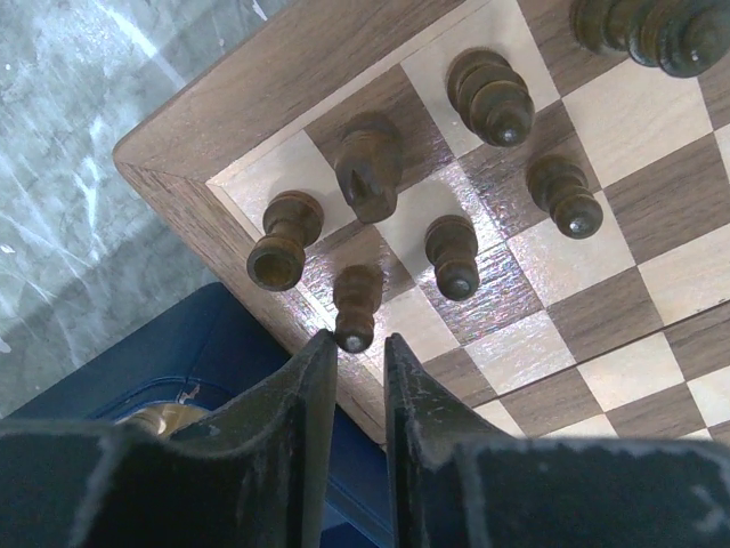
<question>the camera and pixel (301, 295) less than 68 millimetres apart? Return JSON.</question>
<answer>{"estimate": false}</answer>
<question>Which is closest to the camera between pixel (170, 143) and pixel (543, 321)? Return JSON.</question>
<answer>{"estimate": "pixel (170, 143)"}</answer>
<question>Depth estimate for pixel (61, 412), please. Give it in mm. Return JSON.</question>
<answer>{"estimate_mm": 185}</answer>
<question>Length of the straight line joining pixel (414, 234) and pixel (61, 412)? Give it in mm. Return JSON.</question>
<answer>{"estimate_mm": 147}</answer>
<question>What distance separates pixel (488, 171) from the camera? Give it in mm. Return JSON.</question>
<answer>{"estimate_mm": 137}</answer>
